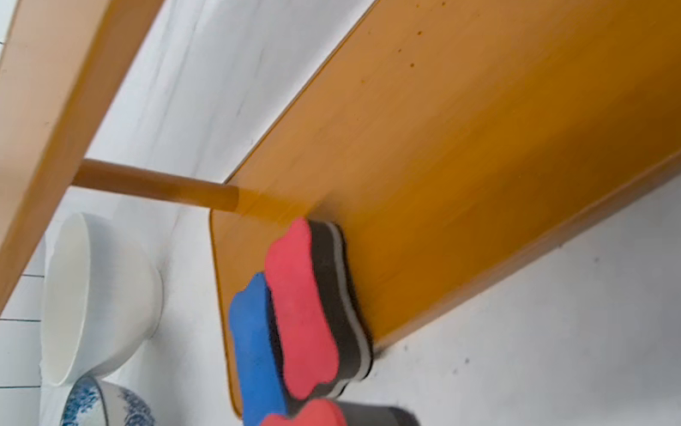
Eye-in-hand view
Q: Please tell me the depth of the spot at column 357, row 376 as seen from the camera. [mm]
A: 239 millimetres.
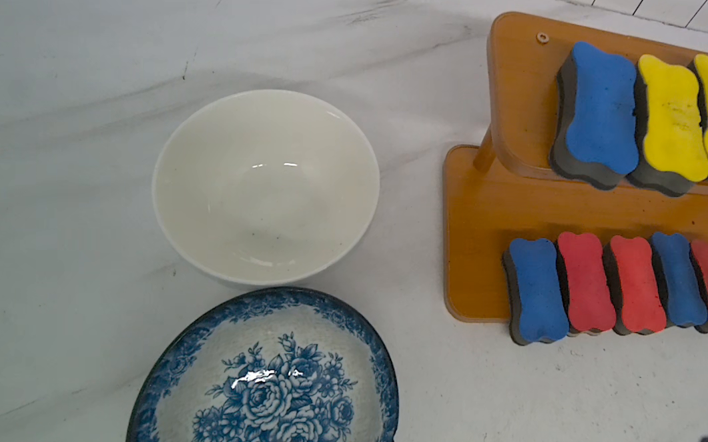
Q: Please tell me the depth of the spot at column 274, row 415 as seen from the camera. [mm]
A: 283 millimetres.
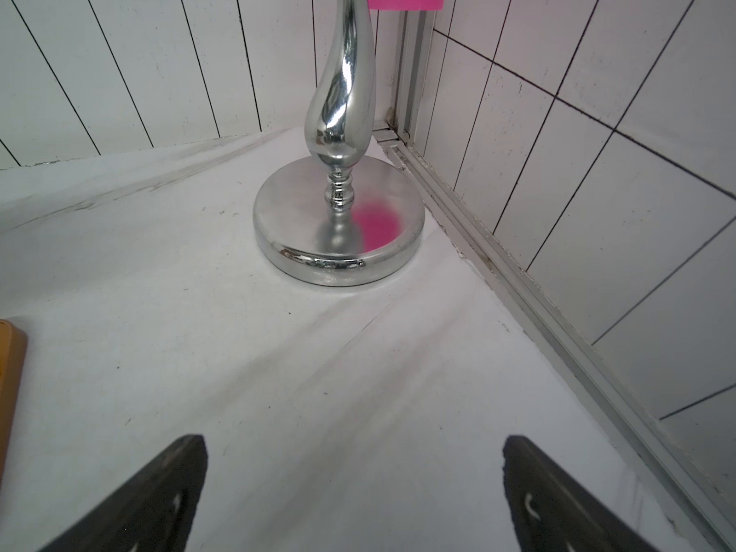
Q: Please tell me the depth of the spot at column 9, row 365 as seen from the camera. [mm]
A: 176 millimetres.
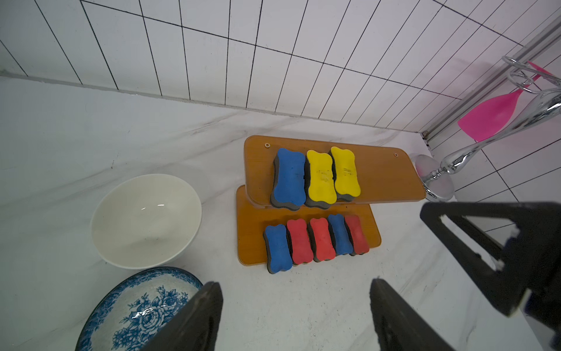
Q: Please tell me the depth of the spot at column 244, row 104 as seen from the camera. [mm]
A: 490 millimetres.
